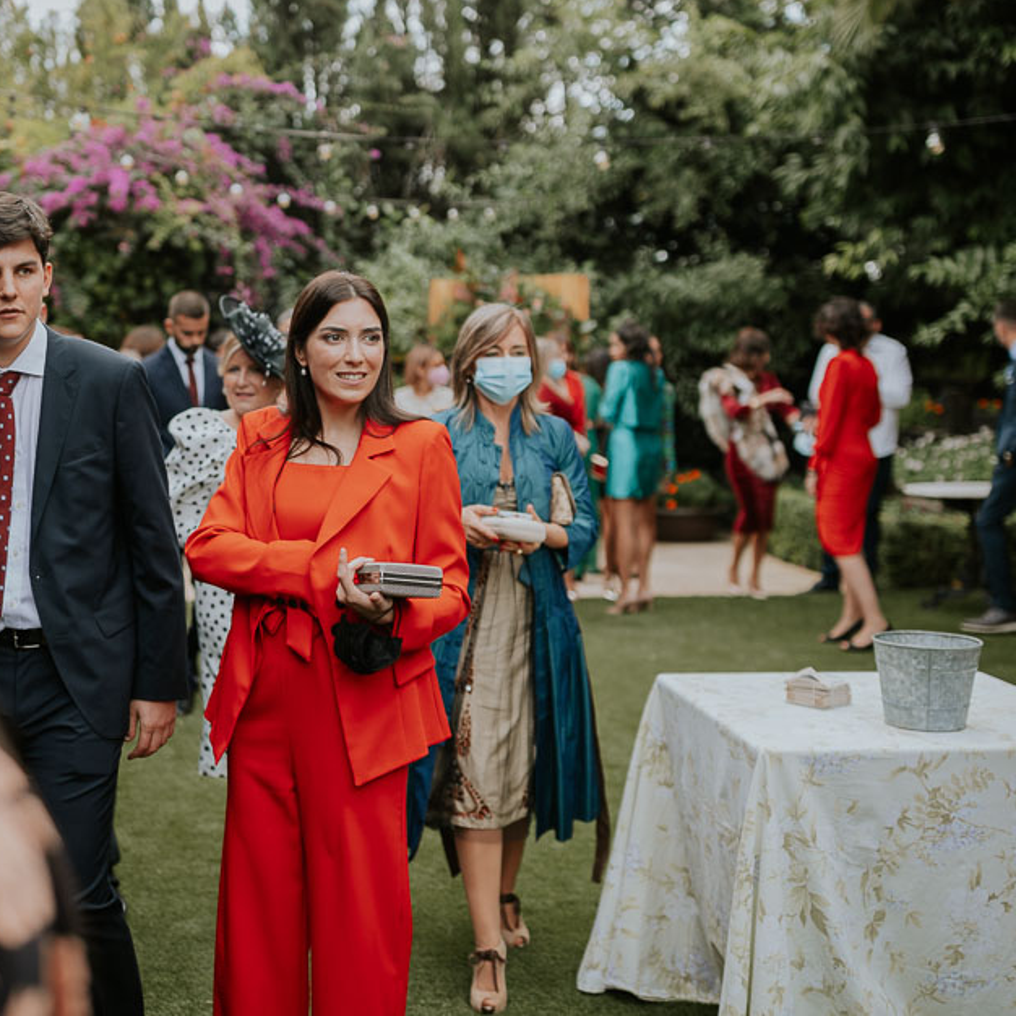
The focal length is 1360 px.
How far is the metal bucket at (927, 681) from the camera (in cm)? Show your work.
Endpoints: (872, 646), (982, 646)
Real size ≈ 26.4 cm
Size in the image = 982 − 872 = 110 px
Depth = focal length × real size ÷ size in the image = 1360 × 26.4 ÷ 110 = 326.4 cm
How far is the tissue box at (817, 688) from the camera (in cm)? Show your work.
Endpoints: (785, 683), (850, 695)
Real size ≈ 17.3 cm
Size in the image = √((850 − 785)² + (695 − 683)²) = 66 px
Depth = focal length × real size ÷ size in the image = 1360 × 17.3 ÷ 66 = 356.5 cm
